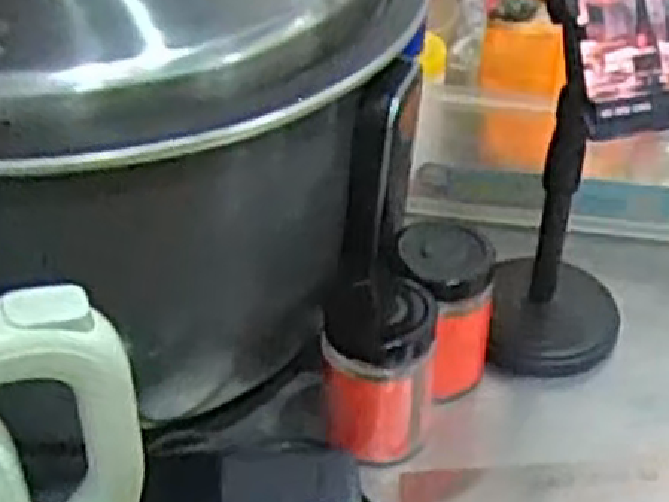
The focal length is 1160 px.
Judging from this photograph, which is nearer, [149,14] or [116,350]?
[116,350]

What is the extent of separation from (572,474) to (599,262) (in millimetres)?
222

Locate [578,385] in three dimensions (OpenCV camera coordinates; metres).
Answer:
(0.162, 0.089, 0.754)

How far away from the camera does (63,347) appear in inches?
16.81

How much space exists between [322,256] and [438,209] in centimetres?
17.1

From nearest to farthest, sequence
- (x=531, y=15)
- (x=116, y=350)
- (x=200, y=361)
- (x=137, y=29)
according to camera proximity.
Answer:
(x=116, y=350)
(x=137, y=29)
(x=200, y=361)
(x=531, y=15)

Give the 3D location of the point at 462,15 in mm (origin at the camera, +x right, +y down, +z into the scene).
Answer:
(99, -180, 902)

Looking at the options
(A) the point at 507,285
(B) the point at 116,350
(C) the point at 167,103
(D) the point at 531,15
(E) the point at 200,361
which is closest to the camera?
(B) the point at 116,350

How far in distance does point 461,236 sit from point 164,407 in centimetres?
20.8

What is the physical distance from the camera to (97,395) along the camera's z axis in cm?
45.5

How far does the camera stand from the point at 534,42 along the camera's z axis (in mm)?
884

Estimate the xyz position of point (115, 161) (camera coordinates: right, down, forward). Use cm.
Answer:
(-9.6, -3.9, 51.9)

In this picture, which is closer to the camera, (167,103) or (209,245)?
(167,103)

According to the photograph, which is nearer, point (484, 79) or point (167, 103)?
point (167, 103)

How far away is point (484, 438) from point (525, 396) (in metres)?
0.050

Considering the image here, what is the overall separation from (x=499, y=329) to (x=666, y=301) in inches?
5.72

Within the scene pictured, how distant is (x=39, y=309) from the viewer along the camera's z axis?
1.403 feet

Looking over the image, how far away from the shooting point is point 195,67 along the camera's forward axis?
0.568m

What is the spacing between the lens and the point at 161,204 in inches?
27.89

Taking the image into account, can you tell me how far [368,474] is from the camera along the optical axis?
0.683 m

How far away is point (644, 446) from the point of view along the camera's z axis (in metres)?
0.706

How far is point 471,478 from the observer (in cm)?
68.5

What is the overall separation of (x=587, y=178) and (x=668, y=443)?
242 millimetres
